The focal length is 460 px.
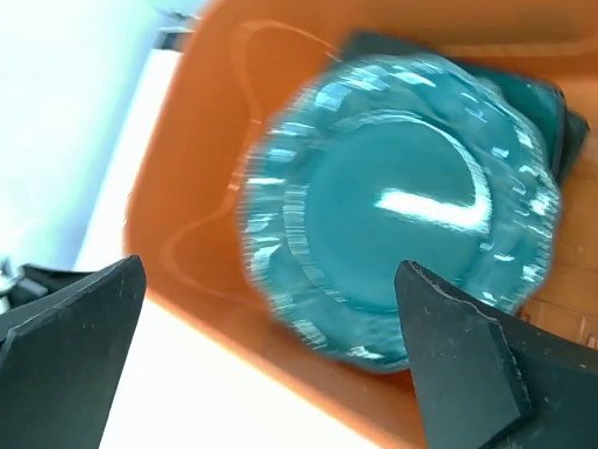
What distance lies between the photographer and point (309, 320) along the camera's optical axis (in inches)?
11.99

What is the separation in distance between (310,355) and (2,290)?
455 mm

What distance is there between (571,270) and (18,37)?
2.407 ft

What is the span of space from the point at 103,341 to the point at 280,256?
21.1 centimetres

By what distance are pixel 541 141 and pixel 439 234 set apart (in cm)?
8.1

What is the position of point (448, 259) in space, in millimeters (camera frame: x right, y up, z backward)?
(87, -20, -271)

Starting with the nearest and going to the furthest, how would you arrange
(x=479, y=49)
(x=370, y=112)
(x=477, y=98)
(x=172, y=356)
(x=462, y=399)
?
(x=462, y=399) → (x=477, y=98) → (x=370, y=112) → (x=479, y=49) → (x=172, y=356)

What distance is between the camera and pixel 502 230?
0.830ft

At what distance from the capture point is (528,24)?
0.301 metres

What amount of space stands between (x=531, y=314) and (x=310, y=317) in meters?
0.157

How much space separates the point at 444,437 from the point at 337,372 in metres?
0.185

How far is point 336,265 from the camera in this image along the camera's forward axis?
308mm

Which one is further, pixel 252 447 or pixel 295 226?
pixel 252 447

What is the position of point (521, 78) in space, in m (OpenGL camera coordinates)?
(0.142, 0.093, -0.293)

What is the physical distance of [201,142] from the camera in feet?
1.408

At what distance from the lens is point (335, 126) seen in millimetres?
316

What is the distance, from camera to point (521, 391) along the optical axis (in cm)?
7.5

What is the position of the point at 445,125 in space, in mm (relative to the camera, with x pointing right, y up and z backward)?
(87, 59, -275)

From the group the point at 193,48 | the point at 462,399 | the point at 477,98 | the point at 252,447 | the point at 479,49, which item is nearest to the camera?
the point at 462,399

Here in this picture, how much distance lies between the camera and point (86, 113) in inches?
28.98

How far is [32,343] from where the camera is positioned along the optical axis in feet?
0.271

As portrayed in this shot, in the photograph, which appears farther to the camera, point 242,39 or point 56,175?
point 56,175

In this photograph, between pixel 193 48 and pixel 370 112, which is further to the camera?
pixel 193 48
